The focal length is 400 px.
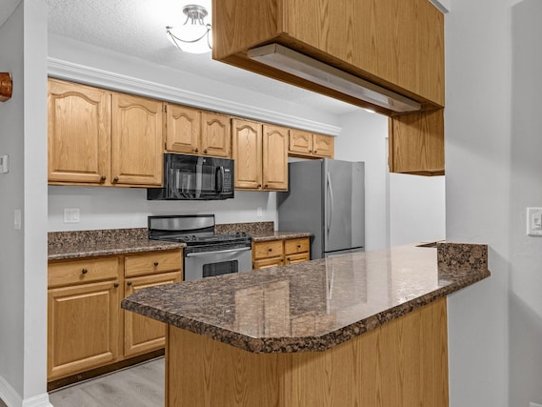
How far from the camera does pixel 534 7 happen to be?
1635 millimetres

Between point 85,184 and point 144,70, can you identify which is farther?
point 144,70

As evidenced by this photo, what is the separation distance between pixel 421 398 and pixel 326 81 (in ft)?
4.02

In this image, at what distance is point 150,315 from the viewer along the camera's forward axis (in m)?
1.12

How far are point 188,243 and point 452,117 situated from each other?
7.50 ft

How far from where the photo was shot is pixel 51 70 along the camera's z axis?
288cm

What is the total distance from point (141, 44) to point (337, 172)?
8.00 feet

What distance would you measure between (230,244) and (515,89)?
8.49 ft

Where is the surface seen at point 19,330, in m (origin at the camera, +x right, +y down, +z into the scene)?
(-1.44, 0.73, 2.36)

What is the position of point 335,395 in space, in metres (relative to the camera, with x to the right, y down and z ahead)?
(0.17, 0.50, 1.05)

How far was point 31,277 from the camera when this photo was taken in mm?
2328

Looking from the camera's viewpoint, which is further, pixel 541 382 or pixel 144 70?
pixel 144 70

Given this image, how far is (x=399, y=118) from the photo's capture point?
6.66 ft

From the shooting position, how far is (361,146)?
5.21 m

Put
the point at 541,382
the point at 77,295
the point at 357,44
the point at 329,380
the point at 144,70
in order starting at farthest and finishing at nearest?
the point at 144,70 > the point at 77,295 > the point at 541,382 > the point at 357,44 > the point at 329,380

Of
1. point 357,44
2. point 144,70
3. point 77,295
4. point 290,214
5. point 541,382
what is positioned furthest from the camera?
point 290,214

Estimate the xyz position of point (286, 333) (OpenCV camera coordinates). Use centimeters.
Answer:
(3, 28, 87)

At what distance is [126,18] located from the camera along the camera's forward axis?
2795 mm

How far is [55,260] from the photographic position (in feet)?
8.63

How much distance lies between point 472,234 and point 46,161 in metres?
2.34

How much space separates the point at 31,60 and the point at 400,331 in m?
2.42

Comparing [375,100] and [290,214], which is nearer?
[375,100]

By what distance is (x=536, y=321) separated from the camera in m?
1.63
